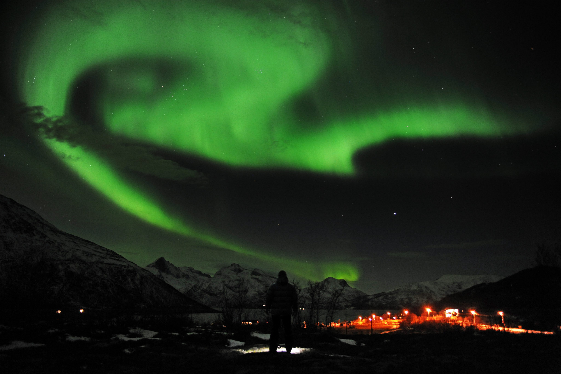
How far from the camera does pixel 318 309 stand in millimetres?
46656

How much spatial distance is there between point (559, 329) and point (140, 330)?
3112cm

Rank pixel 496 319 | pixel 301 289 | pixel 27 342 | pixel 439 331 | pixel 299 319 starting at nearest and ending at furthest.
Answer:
pixel 27 342 < pixel 439 331 < pixel 299 319 < pixel 496 319 < pixel 301 289

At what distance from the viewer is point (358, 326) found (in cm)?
5897

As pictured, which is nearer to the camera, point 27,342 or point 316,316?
point 27,342

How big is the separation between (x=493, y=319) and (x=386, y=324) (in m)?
16.8

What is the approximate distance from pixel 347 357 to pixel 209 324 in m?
32.9

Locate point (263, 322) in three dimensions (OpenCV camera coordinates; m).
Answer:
(-1.98, 15.76, 42.41)

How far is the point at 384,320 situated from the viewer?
261 ft

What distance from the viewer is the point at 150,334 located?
760 inches

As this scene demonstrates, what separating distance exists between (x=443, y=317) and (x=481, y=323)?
2263cm

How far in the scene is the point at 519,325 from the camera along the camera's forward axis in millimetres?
38938

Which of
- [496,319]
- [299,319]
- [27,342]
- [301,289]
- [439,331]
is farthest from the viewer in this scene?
[301,289]

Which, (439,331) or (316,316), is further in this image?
(316,316)

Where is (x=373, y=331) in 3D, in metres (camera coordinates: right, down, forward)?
(11.58, 17.94, 45.50)

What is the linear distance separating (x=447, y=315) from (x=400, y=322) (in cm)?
1964

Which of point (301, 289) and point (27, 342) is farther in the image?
point (301, 289)

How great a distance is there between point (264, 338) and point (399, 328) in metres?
30.4

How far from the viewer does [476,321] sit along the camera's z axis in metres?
47.4

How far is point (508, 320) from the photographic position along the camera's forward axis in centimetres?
4884

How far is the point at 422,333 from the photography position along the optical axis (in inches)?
1136

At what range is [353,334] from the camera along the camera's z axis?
29453 millimetres

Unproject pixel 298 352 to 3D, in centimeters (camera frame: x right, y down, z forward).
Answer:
(56, 518, 1141)
